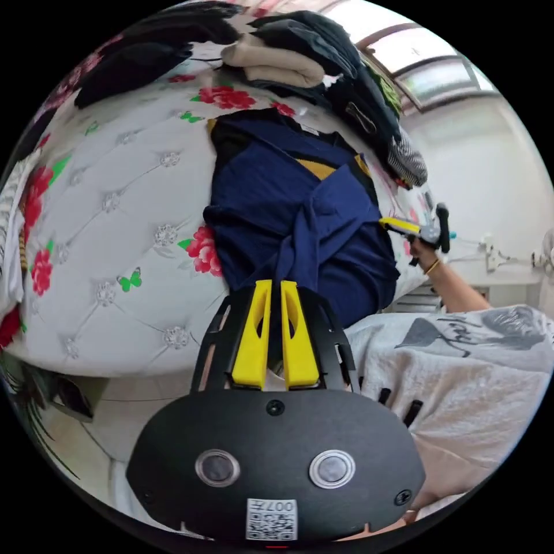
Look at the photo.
> is the camera less than 0.15 metres away from pixel (367, 286)
Reply YES or NO.
NO.
> Can you estimate how far pixel (231, 345) is from pixel (309, 142)?
0.479 metres.
> Check: pixel (414, 214) nearer than 0.44 metres to camera? Reply YES or NO.
NO.
> Depth estimate for pixel (280, 168), please.
0.277 metres.
